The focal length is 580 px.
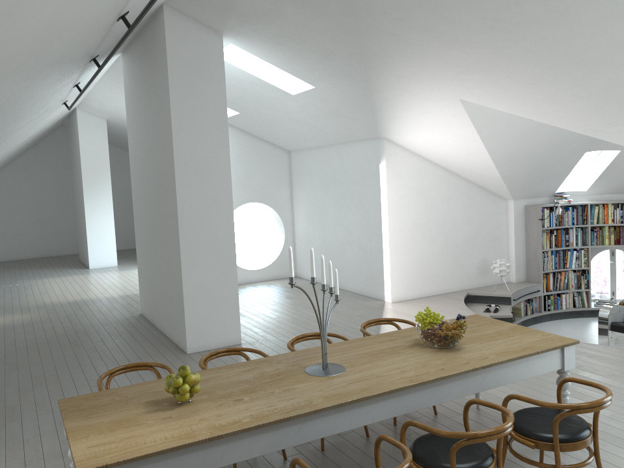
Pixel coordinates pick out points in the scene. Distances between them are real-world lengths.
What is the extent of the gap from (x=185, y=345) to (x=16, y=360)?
2077 millimetres

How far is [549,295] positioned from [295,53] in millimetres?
6452

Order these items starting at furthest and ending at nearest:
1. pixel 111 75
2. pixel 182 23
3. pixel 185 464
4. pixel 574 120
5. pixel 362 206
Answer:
1. pixel 111 75
2. pixel 362 206
3. pixel 182 23
4. pixel 574 120
5. pixel 185 464

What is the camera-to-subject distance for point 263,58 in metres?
7.31

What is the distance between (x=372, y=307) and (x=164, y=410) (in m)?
6.01

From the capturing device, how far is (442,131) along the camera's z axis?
7874 mm

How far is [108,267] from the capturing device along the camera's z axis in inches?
587

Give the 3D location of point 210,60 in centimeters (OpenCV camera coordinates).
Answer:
(-123, -210, 691)

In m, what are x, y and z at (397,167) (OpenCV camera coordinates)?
(1.36, -1.05, 9.13)

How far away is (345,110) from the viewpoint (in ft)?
27.2

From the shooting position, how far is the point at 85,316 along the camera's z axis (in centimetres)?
936

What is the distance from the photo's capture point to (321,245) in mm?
11091

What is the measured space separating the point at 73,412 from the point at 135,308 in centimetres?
675

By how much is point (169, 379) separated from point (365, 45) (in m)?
4.16

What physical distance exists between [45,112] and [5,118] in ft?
10.7

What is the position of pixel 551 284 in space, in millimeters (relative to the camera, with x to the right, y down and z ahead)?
(4243, 898, 10304)

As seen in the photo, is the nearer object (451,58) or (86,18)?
(86,18)

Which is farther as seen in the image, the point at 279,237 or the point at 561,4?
the point at 279,237

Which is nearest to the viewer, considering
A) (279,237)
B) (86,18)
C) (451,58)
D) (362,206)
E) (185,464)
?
(185,464)

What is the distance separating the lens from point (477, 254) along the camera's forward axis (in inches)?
395

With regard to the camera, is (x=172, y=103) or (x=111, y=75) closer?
(x=172, y=103)

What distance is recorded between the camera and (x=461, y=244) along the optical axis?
32.3 ft

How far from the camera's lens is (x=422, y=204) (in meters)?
9.40
